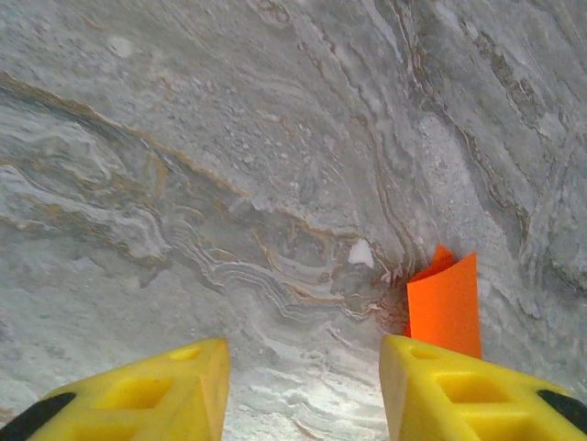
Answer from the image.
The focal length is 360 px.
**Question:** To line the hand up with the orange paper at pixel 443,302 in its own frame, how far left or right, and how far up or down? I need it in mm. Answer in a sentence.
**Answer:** Aligning the claw with the orange paper at pixel 443,302 in the tool frame takes 106 mm right and 100 mm down.

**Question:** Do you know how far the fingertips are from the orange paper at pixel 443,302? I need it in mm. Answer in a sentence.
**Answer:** Measured at the fingertips, my distance to the orange paper at pixel 443,302 is 209 mm.

